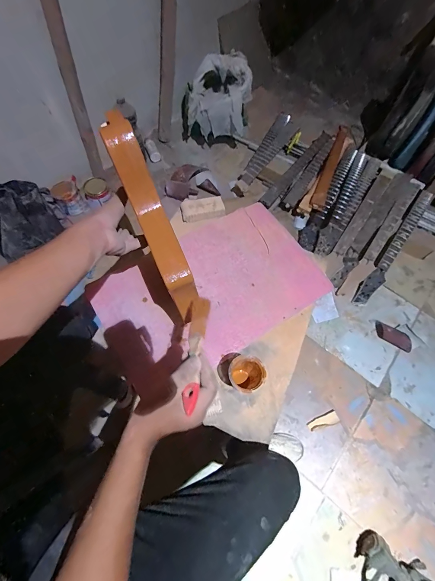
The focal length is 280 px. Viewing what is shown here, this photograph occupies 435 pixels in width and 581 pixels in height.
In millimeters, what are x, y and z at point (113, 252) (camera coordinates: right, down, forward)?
(-180, -66, 494)

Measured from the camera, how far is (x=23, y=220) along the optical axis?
1.007 metres

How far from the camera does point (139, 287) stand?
0.700m

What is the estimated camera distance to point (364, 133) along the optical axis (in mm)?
1635

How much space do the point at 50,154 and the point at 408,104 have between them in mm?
1579

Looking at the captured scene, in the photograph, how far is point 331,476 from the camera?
904mm

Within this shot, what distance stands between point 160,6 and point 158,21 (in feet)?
0.173

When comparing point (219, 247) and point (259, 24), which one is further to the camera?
point (259, 24)

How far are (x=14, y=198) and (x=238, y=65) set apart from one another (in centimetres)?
110.9

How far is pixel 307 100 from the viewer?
66.82 inches

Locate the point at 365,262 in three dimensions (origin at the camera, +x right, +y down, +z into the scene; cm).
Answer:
(60.9, -11.5, 117.3)

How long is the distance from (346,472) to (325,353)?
1.228 ft

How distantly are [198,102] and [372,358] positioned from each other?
127.3cm

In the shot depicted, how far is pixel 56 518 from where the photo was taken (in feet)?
1.299

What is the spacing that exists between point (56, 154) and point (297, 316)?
4.108 feet

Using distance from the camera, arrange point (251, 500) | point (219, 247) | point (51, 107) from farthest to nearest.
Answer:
point (51, 107) > point (219, 247) > point (251, 500)

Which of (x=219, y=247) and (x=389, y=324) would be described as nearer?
(x=219, y=247)

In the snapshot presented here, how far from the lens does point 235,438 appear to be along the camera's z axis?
1.921 feet

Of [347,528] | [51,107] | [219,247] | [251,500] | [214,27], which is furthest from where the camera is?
[214,27]

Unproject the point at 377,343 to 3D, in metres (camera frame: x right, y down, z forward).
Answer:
(0.612, 0.204, 1.090)

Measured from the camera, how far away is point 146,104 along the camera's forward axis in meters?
1.381

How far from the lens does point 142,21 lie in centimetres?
113.6

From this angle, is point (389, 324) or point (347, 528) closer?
point (347, 528)
